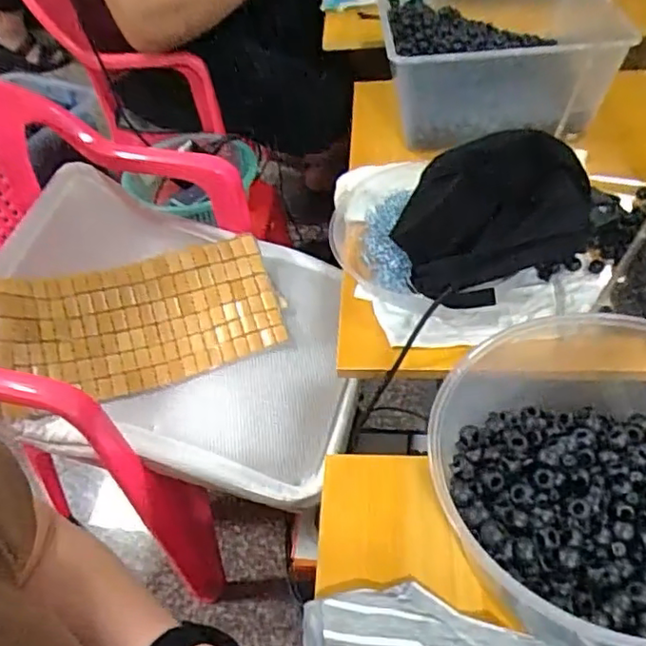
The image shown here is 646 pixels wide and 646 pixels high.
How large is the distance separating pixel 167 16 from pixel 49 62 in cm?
163.0

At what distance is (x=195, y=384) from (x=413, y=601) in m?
0.47

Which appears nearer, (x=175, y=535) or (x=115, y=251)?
(x=175, y=535)

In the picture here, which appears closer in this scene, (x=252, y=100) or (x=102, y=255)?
(x=102, y=255)

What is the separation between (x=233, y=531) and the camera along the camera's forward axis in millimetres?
1023

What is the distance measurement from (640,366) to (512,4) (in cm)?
70.1

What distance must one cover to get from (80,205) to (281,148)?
0.49 m

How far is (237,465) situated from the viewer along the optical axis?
719mm

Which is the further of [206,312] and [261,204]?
[261,204]

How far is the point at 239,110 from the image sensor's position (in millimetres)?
1262

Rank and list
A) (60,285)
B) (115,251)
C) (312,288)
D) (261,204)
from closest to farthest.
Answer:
(60,285) → (312,288) → (115,251) → (261,204)

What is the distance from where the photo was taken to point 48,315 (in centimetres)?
81.6

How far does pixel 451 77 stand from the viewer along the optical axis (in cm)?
77.4

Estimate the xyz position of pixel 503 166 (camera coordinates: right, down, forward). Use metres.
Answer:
(0.174, -0.150, 0.598)

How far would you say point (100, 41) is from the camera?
1.21 m

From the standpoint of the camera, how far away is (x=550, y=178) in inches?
23.31

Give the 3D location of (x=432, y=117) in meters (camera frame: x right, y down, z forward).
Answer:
(0.147, -0.276, 0.838)

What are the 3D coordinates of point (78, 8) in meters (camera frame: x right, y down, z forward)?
(-0.475, -0.612, 1.204)

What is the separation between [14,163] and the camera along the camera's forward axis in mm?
875

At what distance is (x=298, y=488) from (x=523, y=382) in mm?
281

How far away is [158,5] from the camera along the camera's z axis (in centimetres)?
109.3

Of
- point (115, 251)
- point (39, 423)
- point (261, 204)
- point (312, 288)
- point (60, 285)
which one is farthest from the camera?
point (261, 204)

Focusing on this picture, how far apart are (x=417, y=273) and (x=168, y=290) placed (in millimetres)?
406
